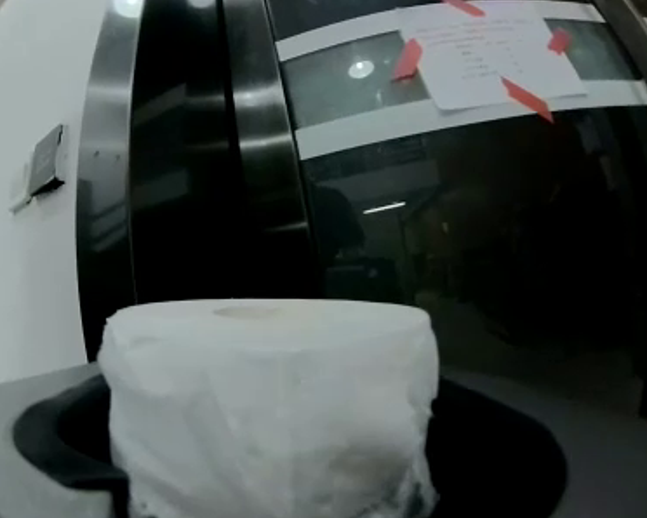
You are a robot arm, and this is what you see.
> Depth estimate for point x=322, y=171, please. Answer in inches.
14.6 in
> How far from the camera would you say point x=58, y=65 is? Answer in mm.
251 mm
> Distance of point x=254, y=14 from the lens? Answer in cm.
37.9 cm
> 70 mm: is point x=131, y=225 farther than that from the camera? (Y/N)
Y
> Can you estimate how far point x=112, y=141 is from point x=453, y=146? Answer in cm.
41.5 cm
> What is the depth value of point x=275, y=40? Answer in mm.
380 mm
